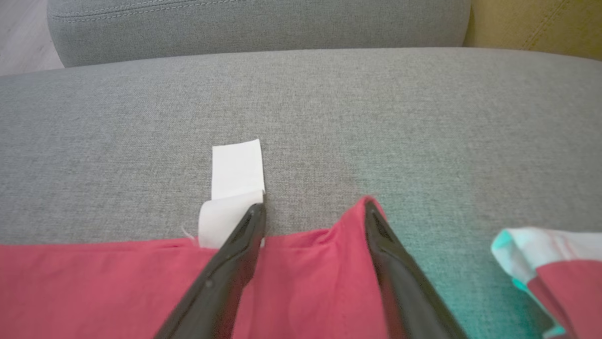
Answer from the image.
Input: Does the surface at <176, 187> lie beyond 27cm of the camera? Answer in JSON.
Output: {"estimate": false}
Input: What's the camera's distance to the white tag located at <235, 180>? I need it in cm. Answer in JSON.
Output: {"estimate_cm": 12.0}
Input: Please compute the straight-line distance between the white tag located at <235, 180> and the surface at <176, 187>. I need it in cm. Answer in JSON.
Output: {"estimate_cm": 2.8}
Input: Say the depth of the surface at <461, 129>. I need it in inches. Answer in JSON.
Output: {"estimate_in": 5.2}
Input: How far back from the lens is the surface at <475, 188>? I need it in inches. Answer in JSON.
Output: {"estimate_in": 4.4}
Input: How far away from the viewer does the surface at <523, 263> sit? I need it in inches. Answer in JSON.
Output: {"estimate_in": 2.9}
